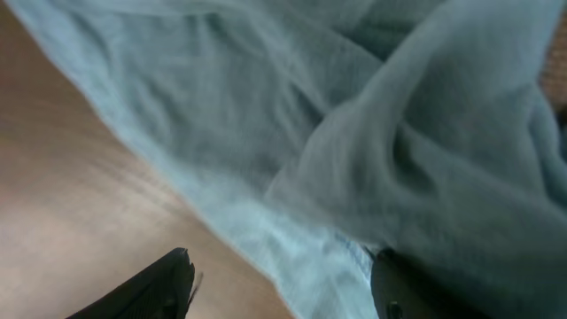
1. depth from camera for the surface at <219, 50>
Answer in cm.
Approximately 12.1 cm
2. Can you see whether the surface at <138, 291> or the surface at <304, 155> is farther from the camera?
The surface at <304, 155>
3. Range to the surface at <354, 24>, in cm?
Approximately 9.6 cm
4. From where this photo was taken, how far away is the surface at <428, 45>, in cm?
Approximately 8.2 cm
